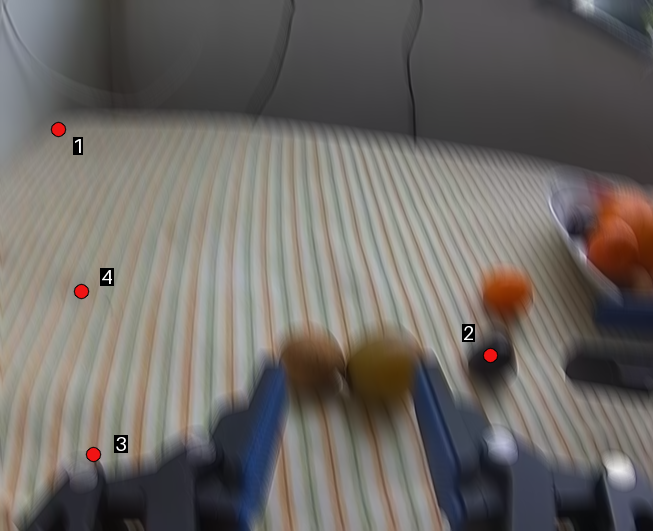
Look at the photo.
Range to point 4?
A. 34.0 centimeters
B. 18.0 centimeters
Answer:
B
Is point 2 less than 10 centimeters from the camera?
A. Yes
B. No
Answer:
B
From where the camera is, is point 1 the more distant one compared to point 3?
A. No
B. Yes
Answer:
B
